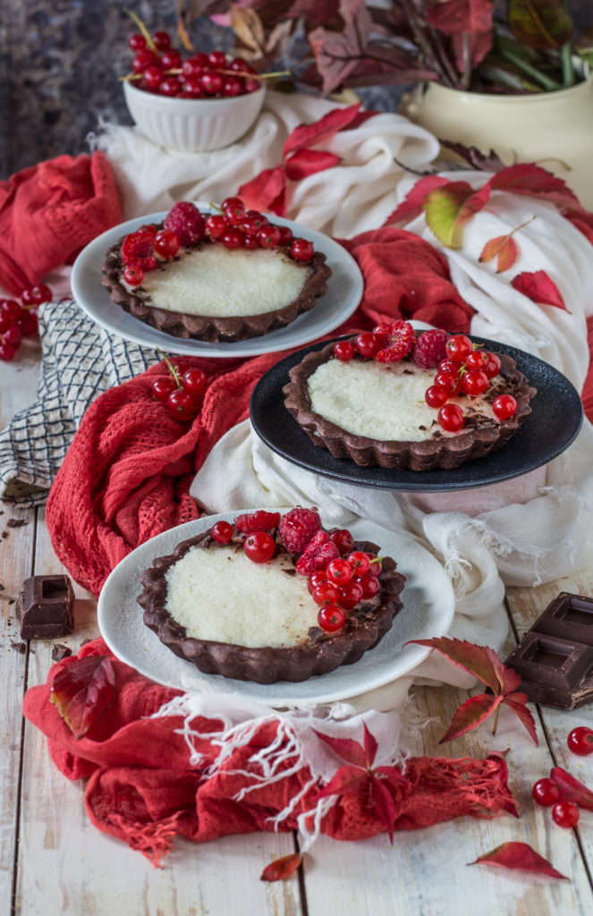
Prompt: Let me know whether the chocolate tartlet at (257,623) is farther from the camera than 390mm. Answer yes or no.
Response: yes

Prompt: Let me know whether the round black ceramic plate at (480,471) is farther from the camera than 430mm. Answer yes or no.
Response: yes

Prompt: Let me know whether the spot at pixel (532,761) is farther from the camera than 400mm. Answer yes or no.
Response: yes

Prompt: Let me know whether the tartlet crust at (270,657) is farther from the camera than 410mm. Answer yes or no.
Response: yes

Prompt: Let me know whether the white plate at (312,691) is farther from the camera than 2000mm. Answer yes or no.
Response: no

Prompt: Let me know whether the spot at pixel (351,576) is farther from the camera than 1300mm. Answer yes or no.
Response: no

